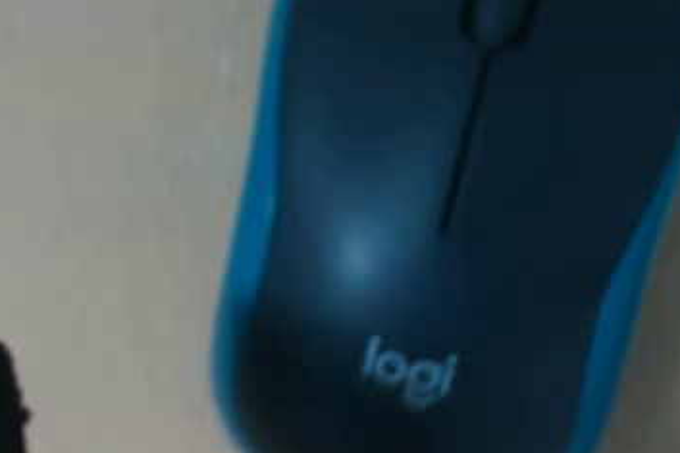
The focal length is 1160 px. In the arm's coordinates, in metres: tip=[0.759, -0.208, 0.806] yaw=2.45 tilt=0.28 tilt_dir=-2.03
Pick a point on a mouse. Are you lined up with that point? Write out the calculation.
Mouse: at (465, 187)
Going straight down, the gripper lands at: (471, 342)
Error right in the picture ≈ -0.001 m
Error up in the picture ≈ 0.020 m
Picture right, in the arm's axes = (cos(yaw), sin(yaw)) = (cos(2.45), sin(2.45)) = (-0.770, 0.638)
Picture up, in the arm's axes = (-sin(yaw), cos(yaw)) = (-0.638, -0.770)
Move = error right * picture right + error up * picture up = -0.001 * (-0.770, 0.638) + 0.020 * (-0.638, -0.770) = (-0.012, -0.016) m
New position = tip + move = (0.759, -0.208) + (-0.012, -0.016) = (0.747, -0.224) m
Distance to move = sqrt((-0.012)^2 + (-0.016)^2) = 0.02000 m
Lined up (within 0.02 m)? 0.02000 >= 0.02, so no
